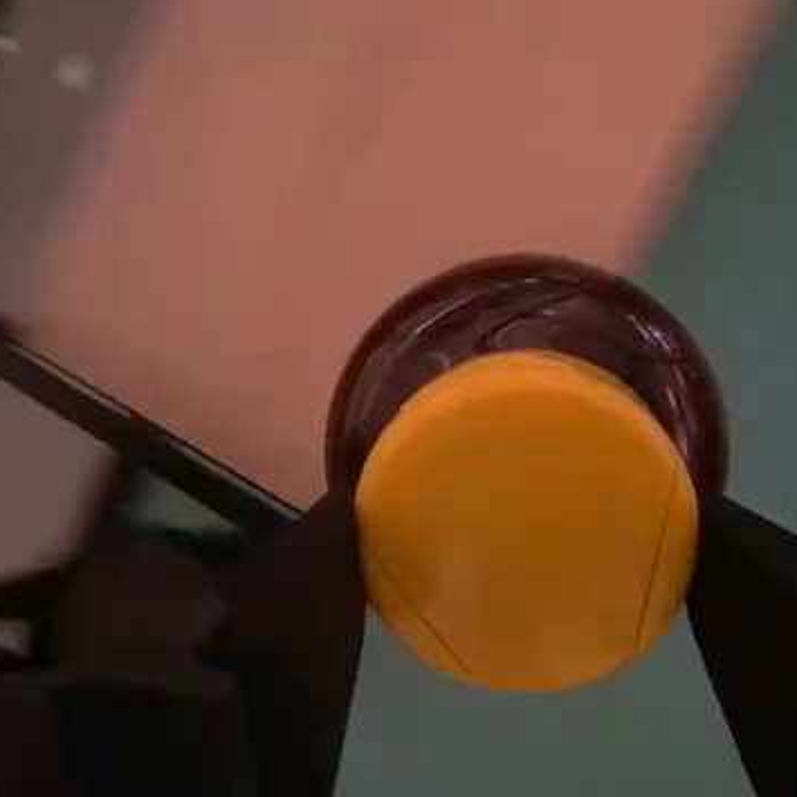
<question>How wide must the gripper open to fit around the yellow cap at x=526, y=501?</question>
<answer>approx. 4.3 centimeters</answer>
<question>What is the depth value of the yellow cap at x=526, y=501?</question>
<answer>approx. 9.1 centimeters</answer>
